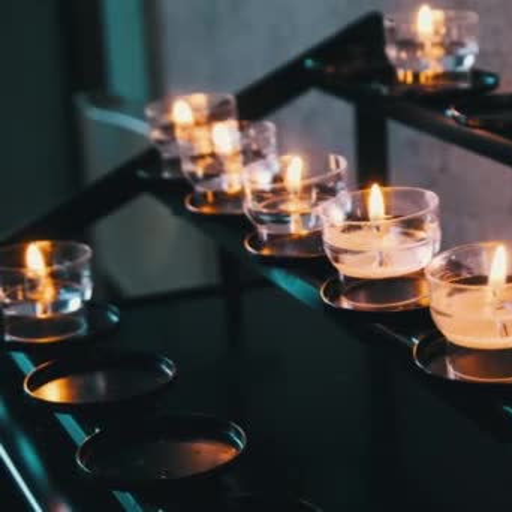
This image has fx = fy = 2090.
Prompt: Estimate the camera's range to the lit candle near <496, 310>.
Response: approximately 85.9 cm

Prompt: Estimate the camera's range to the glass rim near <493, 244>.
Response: approximately 90.7 cm

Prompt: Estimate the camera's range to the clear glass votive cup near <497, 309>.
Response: approximately 85.9 cm

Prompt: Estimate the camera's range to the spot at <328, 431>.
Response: approximately 106.3 cm

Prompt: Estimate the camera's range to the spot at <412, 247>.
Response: approximately 94.2 cm

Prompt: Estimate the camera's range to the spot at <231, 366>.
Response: approximately 114.6 cm

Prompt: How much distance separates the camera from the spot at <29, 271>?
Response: approximately 106.4 cm

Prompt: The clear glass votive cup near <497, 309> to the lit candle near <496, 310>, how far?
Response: approximately 0.1 cm

